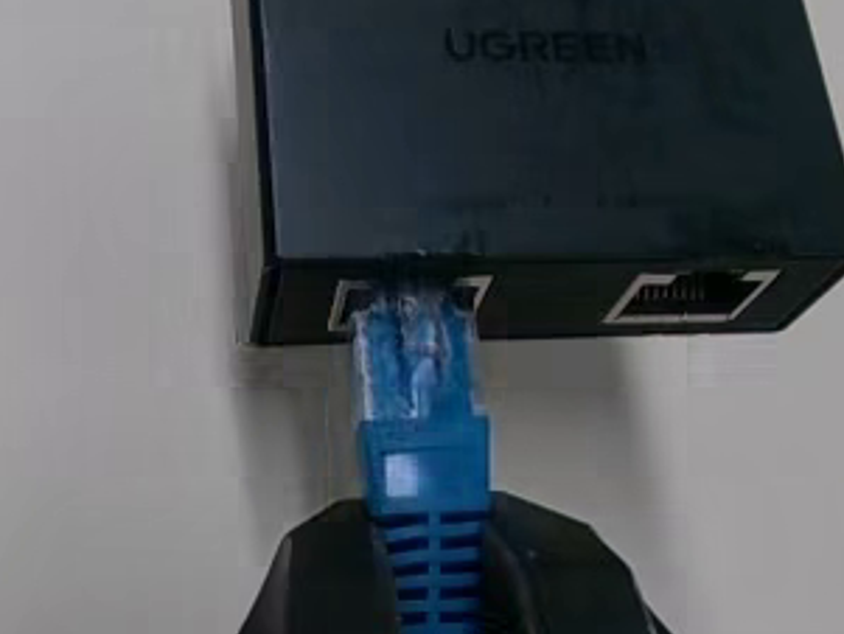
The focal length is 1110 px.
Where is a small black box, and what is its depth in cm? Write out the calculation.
Location: (536, 88)
Edges: (242, 104), (825, 90)
Apparent span = √((825 − 242)² + (104 − 90)²) = 583 px
Physical span ≈ 5.8 cm
Depth = focal length × physical span ÷ apparent span = 1110 × 5.8 ÷ 583 = 11.0 cm
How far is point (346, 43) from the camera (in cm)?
10.3
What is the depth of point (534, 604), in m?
0.075
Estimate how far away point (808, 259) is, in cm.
10.4
